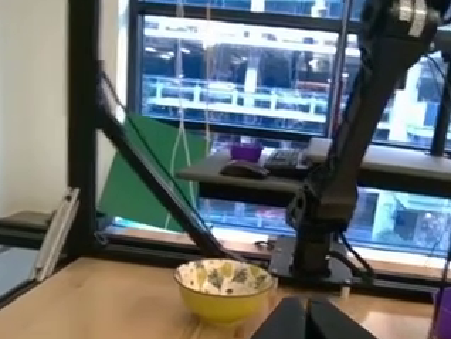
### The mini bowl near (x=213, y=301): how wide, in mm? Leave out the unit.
107

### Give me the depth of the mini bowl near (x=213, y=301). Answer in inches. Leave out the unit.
20.9

